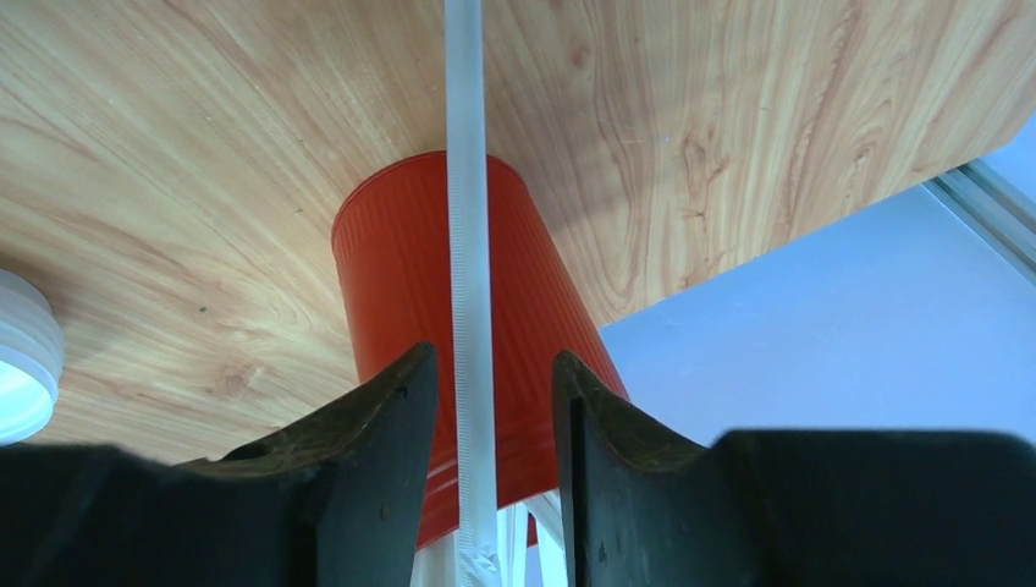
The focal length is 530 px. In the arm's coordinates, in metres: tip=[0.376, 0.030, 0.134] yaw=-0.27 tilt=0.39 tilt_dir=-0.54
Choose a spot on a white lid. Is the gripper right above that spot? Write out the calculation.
White lid: at (31, 333)
Where the gripper would land: (391, 110)
Error right in the image ≈ -0.159 m
Error up in the image ≈ -0.042 m
Image right, in the arm's axes = (cos(yaw), sin(yaw)) = (cos(-0.27), sin(-0.27)) = (0.964, -0.267)
Image up, in the arm's axes = (-sin(yaw), cos(yaw)) = (0.267, 0.964)
Move = error right × image right + error up × image up = -0.159 × (0.964, -0.267) + (-0.042) × (0.267, 0.964) = (-0.164, 0.002) m
Target = tip + move = (0.376, 0.030) + (-0.164, 0.002) = (0.212, 0.032) m
Distance to move = √((-0.164)² + 0.002²) = 0.164 m
Lined up (within 0.02 m)? 0.164 ≥ 0.02, so no
